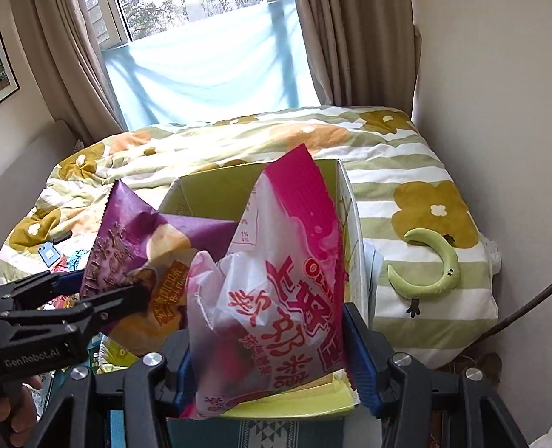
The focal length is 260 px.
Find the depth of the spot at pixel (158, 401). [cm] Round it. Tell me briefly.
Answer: Roughly 6 centimeters.
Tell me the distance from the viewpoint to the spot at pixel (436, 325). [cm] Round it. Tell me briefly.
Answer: It's 44 centimeters away.
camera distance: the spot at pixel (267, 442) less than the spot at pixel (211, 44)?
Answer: yes
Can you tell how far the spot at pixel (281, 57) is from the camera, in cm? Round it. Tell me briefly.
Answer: I'd say 122 centimeters.
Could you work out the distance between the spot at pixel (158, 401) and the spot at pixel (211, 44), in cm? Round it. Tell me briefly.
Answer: Approximately 155 centimeters.
